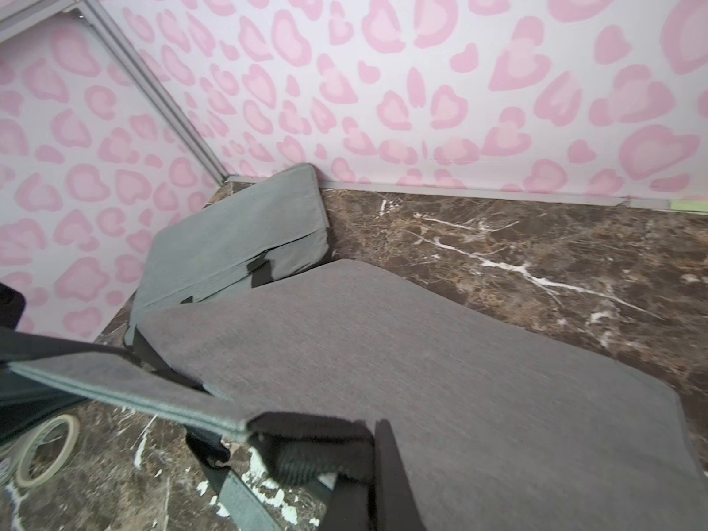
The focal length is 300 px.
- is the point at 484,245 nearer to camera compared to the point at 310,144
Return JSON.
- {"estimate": true}
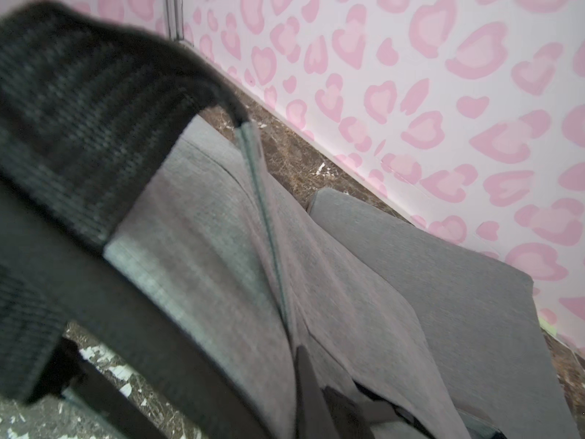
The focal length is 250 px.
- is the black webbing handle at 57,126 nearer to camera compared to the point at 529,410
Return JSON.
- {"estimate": true}
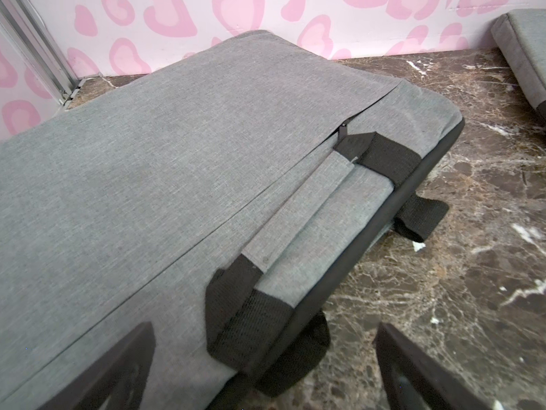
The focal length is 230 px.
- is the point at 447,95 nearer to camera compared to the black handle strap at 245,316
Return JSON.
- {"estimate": false}
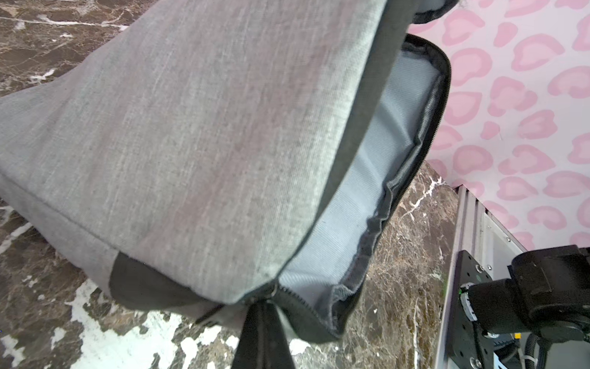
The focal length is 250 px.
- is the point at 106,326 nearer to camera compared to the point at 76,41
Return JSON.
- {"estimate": true}
